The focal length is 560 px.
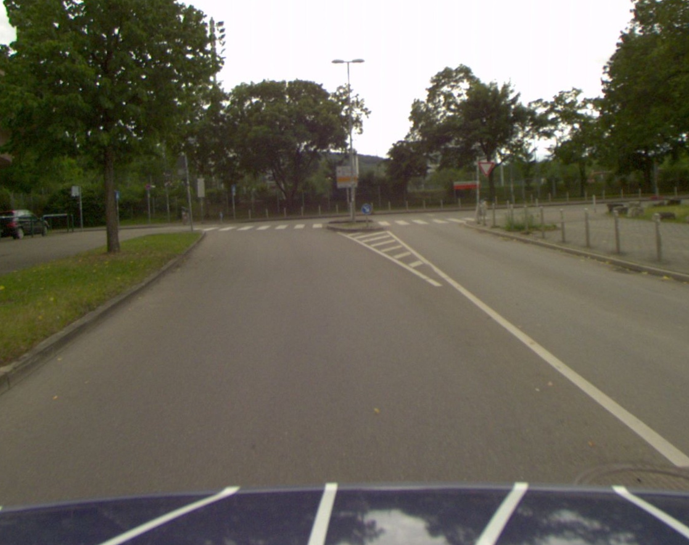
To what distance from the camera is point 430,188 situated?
55371 mm

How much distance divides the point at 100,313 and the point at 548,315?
612cm

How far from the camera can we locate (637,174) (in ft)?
200

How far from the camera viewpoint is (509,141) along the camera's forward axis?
174 ft

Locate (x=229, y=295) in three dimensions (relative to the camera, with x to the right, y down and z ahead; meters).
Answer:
(-2.06, 0.38, 10.09)

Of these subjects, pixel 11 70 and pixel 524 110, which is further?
pixel 524 110

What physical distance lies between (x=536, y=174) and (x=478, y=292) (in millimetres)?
52532

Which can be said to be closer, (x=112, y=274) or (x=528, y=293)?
(x=528, y=293)

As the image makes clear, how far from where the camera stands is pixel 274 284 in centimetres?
1105

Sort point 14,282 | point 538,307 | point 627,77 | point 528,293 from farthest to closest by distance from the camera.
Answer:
point 627,77 → point 14,282 → point 528,293 → point 538,307

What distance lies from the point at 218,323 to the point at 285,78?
47.6 metres

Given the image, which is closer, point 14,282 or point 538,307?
point 538,307

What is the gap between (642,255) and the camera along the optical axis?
12773 millimetres

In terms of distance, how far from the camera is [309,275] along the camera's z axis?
1219cm

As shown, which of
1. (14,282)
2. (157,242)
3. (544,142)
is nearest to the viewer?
(14,282)

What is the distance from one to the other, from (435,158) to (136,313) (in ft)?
157

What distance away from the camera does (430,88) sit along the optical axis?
56.8 meters

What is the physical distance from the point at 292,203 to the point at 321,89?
11.3 metres

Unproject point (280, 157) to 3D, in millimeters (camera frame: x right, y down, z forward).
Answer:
(-5901, -10591, 50223)

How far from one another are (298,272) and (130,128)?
6670mm

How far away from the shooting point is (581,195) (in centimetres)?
5618

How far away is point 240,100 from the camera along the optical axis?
164 ft

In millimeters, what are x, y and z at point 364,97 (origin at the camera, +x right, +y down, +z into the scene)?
(1918, -17918, 55757)
